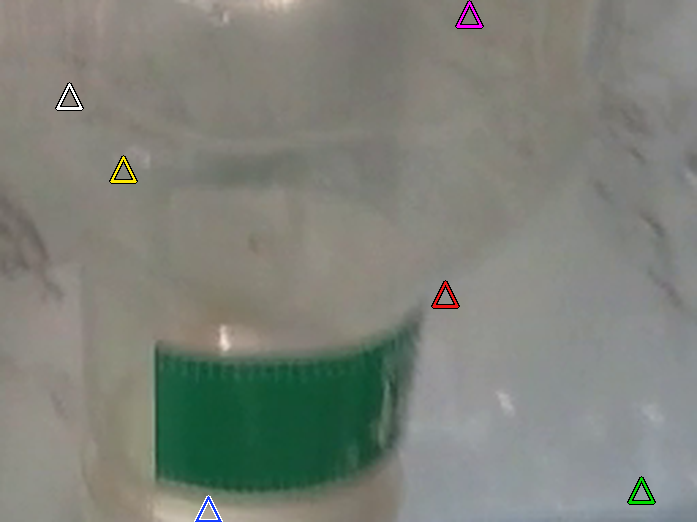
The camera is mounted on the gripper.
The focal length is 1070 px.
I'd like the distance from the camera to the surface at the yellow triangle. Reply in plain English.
Maybe 5.6 inches.
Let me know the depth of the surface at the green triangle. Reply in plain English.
Roughly 7.3 inches.
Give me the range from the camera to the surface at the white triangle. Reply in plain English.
Maybe 5.4 inches.
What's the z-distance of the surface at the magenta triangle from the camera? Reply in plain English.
Around 5.7 inches.
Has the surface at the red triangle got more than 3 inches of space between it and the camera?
Yes.
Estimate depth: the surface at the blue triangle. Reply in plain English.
Estimated at 4.7 inches.
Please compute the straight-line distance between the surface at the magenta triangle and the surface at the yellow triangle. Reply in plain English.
They're about 2.0 inches apart.
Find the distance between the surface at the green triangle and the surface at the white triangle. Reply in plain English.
Roughly 4.4 inches in a straight line.
